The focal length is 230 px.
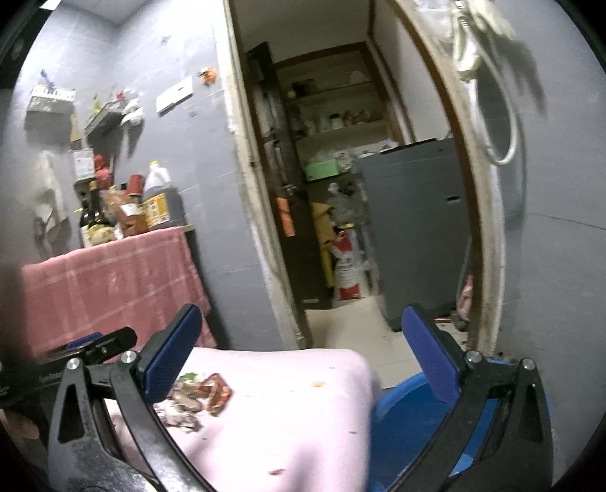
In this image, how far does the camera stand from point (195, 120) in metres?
0.66

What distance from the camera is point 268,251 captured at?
70.1cm

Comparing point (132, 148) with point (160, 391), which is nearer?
point (160, 391)

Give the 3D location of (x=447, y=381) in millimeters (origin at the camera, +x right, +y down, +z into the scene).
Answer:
(55, 52, 61)

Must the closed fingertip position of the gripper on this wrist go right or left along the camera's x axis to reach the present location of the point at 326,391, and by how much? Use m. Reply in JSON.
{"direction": "right", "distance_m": 0.030}

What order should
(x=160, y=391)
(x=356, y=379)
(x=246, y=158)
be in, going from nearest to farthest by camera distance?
1. (x=160, y=391)
2. (x=356, y=379)
3. (x=246, y=158)

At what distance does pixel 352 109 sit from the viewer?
1711mm

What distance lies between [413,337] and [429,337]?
0.056 ft

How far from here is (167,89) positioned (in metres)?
0.66

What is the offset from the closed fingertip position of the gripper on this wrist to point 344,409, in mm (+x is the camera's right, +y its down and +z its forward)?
(46, 137, 61)

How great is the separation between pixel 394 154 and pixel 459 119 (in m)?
0.38

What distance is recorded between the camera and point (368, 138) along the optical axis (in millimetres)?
1736

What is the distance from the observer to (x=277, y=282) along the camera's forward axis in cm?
71.5

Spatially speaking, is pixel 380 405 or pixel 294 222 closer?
pixel 380 405

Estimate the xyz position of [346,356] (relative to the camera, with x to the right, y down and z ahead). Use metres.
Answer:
(0.065, 0.159, 0.286)

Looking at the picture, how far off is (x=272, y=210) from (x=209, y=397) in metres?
0.59

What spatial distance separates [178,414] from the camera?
184 mm

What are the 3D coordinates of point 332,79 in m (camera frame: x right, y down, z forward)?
(0.297, -1.422, 1.679)

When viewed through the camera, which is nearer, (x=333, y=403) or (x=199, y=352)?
(x=333, y=403)

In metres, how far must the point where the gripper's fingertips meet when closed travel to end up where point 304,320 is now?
0.74

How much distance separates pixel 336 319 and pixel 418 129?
4.586 feet

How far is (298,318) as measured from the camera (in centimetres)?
77.6

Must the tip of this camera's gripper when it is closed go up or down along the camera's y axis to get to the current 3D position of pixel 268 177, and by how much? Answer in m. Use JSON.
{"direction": "up", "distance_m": 0.244}

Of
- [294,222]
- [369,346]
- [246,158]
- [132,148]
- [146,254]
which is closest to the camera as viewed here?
[146,254]

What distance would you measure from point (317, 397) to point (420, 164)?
97.5 centimetres

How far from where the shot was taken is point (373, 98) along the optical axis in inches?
64.54

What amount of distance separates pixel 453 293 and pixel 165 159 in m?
1.37
